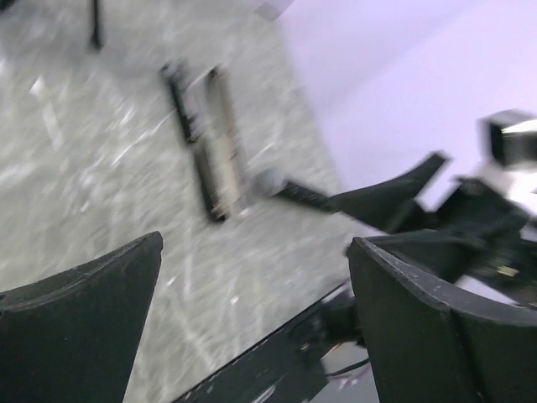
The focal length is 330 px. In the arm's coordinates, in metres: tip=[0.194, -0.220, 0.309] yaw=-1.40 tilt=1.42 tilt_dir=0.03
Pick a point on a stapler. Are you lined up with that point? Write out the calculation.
Stapler: at (211, 143)
Spot straight below the gripper: (68, 314)
Gap right in the image ≈ 0.145 m
Gap up in the image ≈ 0.305 m
Image right, in the arm's axes = (cos(yaw), sin(yaw)) = (cos(-1.40), sin(-1.40)) = (0.170, -0.985)
Image up, in the arm's axes = (-sin(yaw), cos(yaw)) = (0.985, 0.170)
Move = gap right * image right + gap up * image up = 0.145 * (0.170, -0.985) + 0.305 * (0.985, 0.170) = (0.325, -0.091) m
Target = tip + move = (0.194, -0.220) + (0.325, -0.091) = (0.519, -0.311) m
Distance to move = sqrt(0.325^2 + (-0.091)^2) = 0.337 m
Lined up (within 0.02 m)? 0.337 >= 0.02, so no
